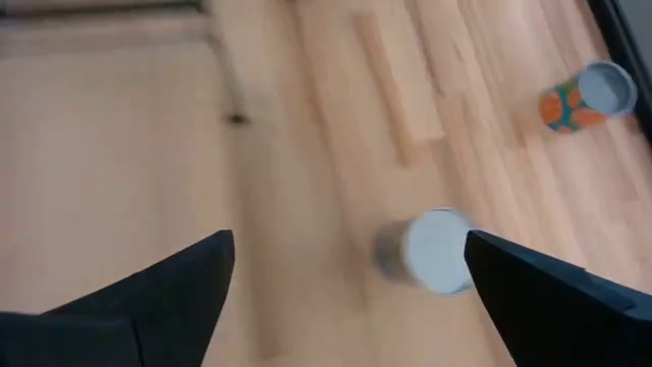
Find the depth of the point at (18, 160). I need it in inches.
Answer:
~13.3 in
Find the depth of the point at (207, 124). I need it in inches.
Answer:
~14.4 in
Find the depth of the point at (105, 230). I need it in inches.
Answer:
~13.1 in
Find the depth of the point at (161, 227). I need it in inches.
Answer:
~13.4 in
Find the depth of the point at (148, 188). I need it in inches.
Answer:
~13.6 in
